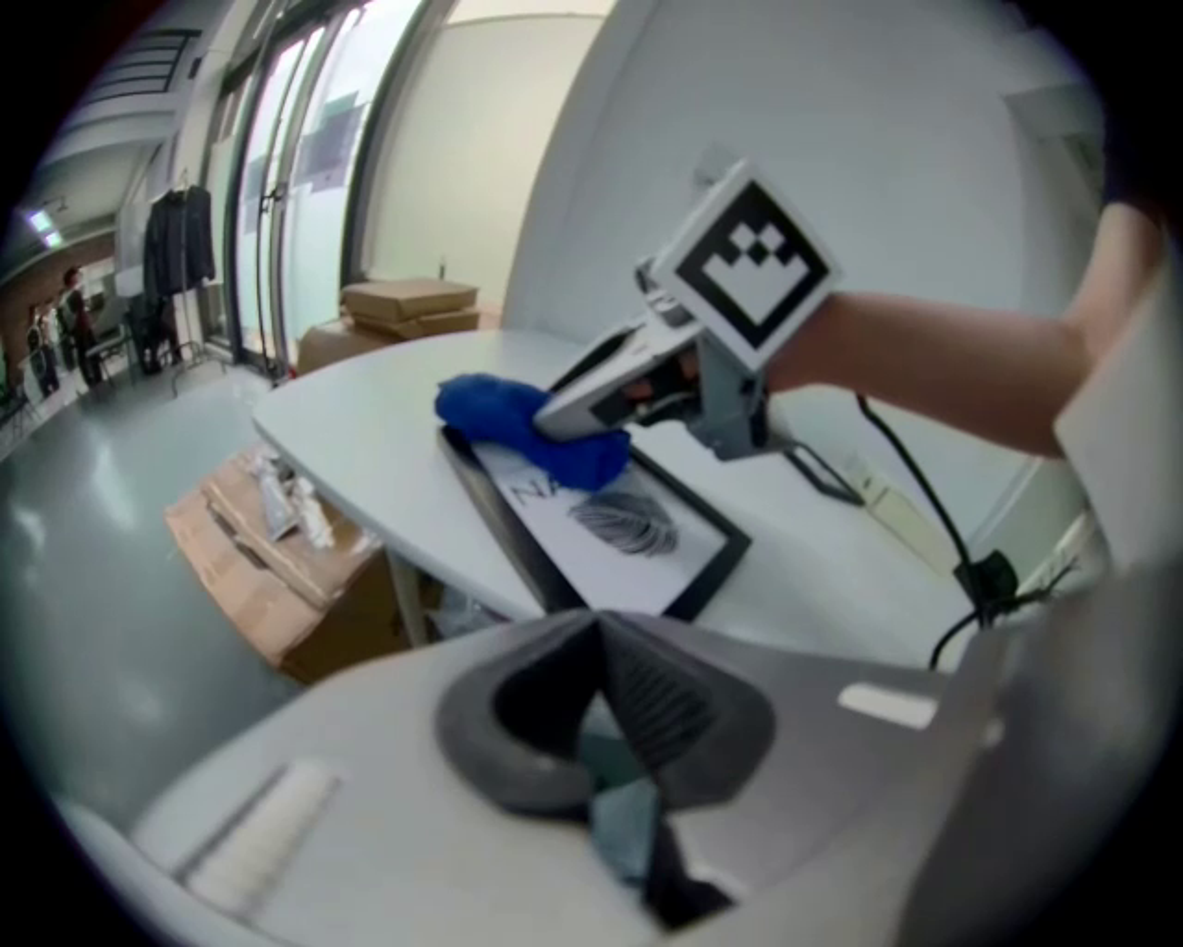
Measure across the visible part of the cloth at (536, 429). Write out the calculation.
Actual span: about 14.6 cm
Edge pixels: (441, 385), (623, 471)
Apparent span = sqrt((623 - 441)^2 + (471 - 385)^2) = 201 px
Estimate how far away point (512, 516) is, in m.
0.156
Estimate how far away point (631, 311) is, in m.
0.579
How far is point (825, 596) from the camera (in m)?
0.187
